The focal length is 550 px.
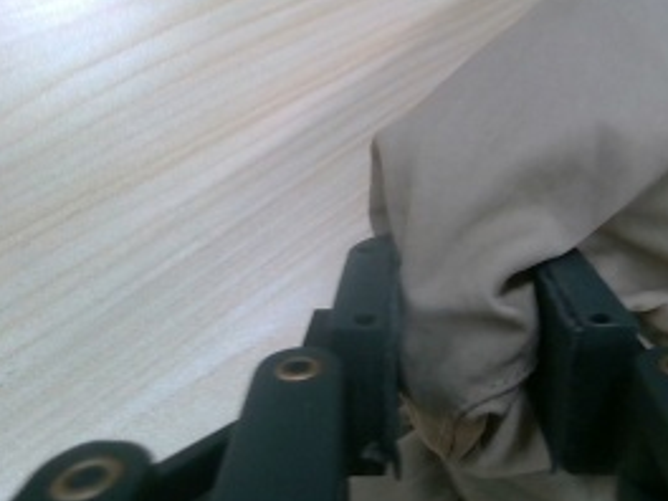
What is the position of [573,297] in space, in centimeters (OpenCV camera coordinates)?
(3.5, 0.7, 7.7)

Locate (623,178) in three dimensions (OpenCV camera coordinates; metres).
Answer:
(0.050, -0.013, 0.089)

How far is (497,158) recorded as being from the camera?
9.4 centimetres

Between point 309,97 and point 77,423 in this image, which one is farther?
point 309,97

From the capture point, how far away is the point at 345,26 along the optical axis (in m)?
0.228

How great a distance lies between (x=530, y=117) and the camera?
98 mm

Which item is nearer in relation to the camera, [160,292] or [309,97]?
[160,292]

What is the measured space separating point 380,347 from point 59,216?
125 millimetres

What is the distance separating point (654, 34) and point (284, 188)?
11.6 centimetres

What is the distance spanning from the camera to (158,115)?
0.190m

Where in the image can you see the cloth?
[654, 132]

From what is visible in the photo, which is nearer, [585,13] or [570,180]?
[570,180]

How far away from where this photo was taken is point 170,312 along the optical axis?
0.159 metres

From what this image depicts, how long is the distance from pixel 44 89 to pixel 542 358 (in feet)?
0.575

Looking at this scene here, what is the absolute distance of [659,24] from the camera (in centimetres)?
10.9

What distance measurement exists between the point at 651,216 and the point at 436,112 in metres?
0.048

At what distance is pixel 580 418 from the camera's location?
0.074 meters

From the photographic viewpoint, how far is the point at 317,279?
0.171 metres
